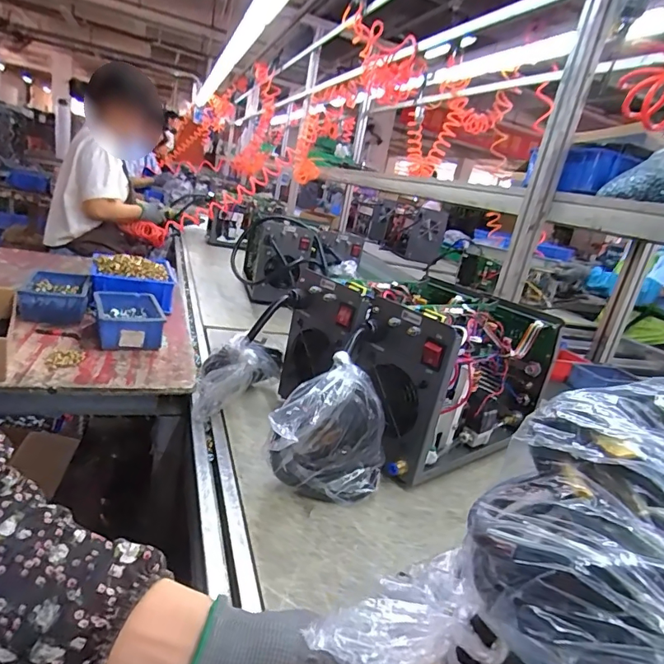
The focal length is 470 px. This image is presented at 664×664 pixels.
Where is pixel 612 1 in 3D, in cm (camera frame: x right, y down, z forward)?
(54.9, -64.8, 91.1)

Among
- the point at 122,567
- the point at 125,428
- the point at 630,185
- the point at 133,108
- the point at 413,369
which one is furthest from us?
the point at 133,108

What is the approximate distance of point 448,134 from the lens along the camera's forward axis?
2141 mm

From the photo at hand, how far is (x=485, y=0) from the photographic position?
2047 mm

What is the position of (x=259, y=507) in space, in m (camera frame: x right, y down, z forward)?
(-0.075, 0.181, 0.479)

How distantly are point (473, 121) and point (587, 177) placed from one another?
4.476ft

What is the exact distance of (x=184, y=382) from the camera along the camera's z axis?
0.650 meters

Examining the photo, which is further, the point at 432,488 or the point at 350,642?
the point at 432,488

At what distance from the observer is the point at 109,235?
69.05 inches

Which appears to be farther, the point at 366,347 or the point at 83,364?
the point at 83,364

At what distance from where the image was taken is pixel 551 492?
20.3 centimetres

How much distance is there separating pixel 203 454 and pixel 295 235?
0.737 meters

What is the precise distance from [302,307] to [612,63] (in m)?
1.161

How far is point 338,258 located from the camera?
1189 millimetres

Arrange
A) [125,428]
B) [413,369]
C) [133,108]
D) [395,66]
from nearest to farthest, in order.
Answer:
[413,369], [125,428], [395,66], [133,108]

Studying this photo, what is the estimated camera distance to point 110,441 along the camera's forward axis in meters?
1.136

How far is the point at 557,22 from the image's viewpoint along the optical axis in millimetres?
1828

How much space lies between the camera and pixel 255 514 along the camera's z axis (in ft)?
1.536

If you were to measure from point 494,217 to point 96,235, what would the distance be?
1919 millimetres

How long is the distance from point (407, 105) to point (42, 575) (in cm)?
246.1

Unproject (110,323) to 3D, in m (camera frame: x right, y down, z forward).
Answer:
(-0.332, -0.013, 0.700)

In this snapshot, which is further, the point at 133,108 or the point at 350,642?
the point at 133,108

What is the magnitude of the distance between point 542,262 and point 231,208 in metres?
1.439
